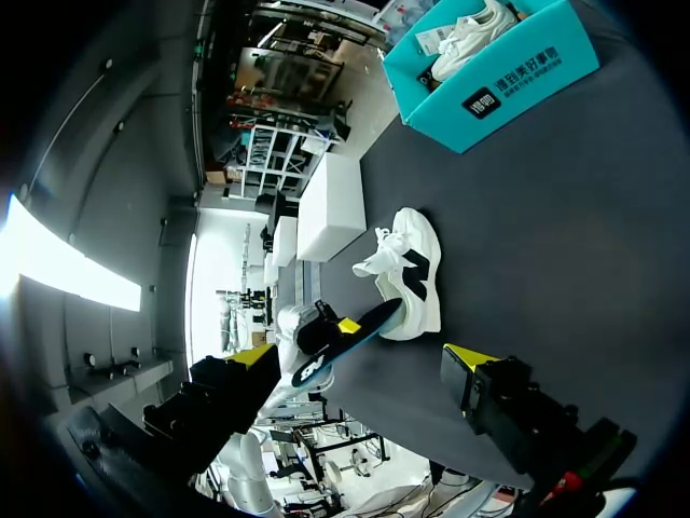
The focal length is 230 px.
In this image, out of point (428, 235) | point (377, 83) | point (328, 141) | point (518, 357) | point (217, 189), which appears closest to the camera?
point (518, 357)

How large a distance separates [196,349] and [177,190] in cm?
341.6

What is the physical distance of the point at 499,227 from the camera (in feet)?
1.090

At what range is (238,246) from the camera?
14.157 feet

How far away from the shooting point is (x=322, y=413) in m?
1.879

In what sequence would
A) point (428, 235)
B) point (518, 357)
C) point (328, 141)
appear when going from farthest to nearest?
1. point (328, 141)
2. point (428, 235)
3. point (518, 357)

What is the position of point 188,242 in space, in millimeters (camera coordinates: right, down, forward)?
(-3716, -499, 3816)

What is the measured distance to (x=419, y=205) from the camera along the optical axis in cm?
51.9

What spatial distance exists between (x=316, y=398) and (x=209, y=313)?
311.8 centimetres

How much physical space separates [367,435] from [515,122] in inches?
90.13

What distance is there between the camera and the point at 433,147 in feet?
1.550

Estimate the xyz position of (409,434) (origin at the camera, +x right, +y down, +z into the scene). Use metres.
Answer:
(0.126, 0.444, 0.466)

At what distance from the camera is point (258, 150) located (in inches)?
125.96

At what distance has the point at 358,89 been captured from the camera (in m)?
2.786

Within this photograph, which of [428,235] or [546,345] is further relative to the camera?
[428,235]

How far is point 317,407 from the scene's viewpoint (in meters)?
1.992

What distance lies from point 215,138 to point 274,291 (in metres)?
2.572

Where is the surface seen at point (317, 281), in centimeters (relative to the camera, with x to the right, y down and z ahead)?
(-22.5, 8.0, 115.1)

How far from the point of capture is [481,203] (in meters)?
0.366

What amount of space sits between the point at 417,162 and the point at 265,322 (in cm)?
398.3

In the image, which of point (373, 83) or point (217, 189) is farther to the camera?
point (217, 189)

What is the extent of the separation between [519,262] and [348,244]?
2.059 feet

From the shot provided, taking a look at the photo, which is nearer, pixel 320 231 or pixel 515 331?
pixel 515 331
